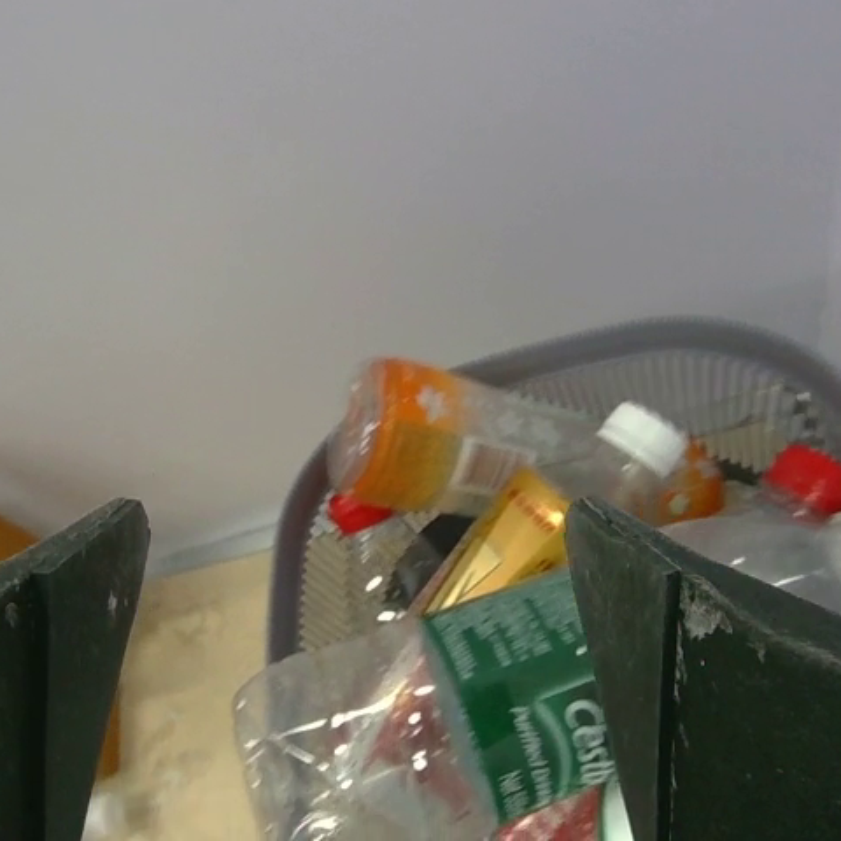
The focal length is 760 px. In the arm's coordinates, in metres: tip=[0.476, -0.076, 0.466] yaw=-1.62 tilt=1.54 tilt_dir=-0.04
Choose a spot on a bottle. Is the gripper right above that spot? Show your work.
Bottle: at (438, 433)
Where the gripper would land: (471, 646)
Gap right in the image ~ -0.016 m
Gap up in the image ~ 0.106 m
Image right, in the arm's axes = (cos(yaw), sin(yaw)) = (cos(-1.62), sin(-1.62)) = (-0.049, -0.999)
Image up, in the arm's axes = (-sin(yaw), cos(yaw)) = (0.999, -0.049)
Move = gap right * image right + gap up * image up = -0.016 * (-0.049, -0.999) + 0.106 * (0.999, -0.049) = (0.107, 0.011) m
New position = tip + move = (0.476, -0.076) + (0.107, 0.011) = (0.583, -0.065) m
Length of the move = sqrt(0.107**2 + 0.011**2) = 0.108 m
Lined up (within 0.02 m)? 0.108 >= 0.02, so no
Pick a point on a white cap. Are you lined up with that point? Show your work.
White cap: at (635, 430)
Where the gripper would land: (471, 646)
Gap right in the image ~ 0.056 m
Gap up in the image ~ 0.091 m
Image right, in the arm's axes = (cos(yaw), sin(yaw)) = (cos(-1.62), sin(-1.62)) = (-0.049, -0.999)
Image up, in the arm's axes = (-sin(yaw), cos(yaw)) = (0.999, -0.049)
Move = gap right * image right + gap up * image up = 0.056 * (-0.049, -0.999) + 0.091 * (0.999, -0.049) = (0.088, -0.060) m
New position = tip + move = (0.476, -0.076) + (0.088, -0.060) = (0.564, -0.136) m
Length of the move = sqrt(0.088**2 + (-0.060)**2) = 0.107 m
Lined up (within 0.02 m)? 0.107 >= 0.02, so no
